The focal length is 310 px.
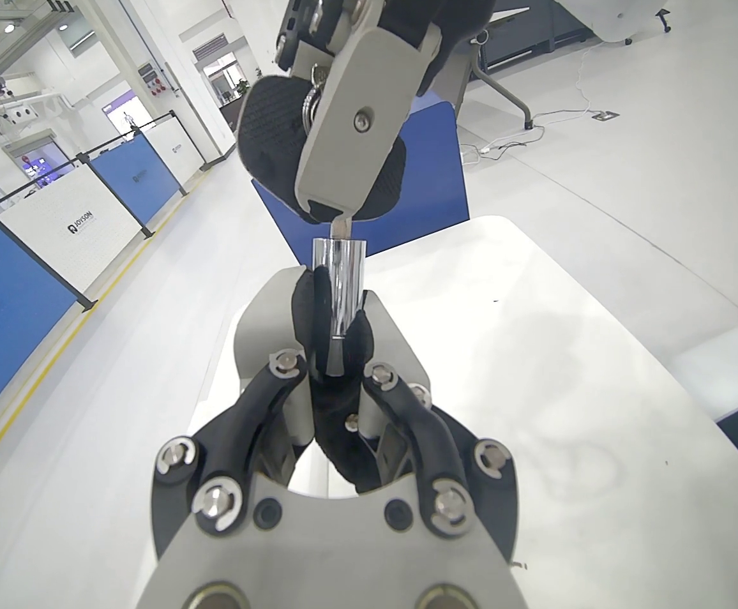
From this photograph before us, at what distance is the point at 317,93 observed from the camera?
89mm

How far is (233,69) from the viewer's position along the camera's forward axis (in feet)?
18.831

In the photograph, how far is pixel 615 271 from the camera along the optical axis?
119.9 centimetres

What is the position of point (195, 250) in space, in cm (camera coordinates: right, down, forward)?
(-169.7, -52.8, 281.5)

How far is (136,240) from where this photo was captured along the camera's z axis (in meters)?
3.715

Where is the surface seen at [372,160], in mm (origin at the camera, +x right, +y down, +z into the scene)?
(1, -41, 86)

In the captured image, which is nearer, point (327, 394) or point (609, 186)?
point (327, 394)

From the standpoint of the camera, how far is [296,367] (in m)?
0.085

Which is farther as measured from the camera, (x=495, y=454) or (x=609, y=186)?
(x=609, y=186)

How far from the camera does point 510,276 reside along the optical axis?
49.1cm

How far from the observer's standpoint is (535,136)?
85.52 inches

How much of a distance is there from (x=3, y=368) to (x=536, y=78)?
5.456 metres

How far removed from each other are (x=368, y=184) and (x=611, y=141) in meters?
2.436

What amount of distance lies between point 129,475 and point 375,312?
1.654 m

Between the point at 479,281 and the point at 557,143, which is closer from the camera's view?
the point at 479,281

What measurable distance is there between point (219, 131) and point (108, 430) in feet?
20.031

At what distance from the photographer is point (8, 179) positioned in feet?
10.860
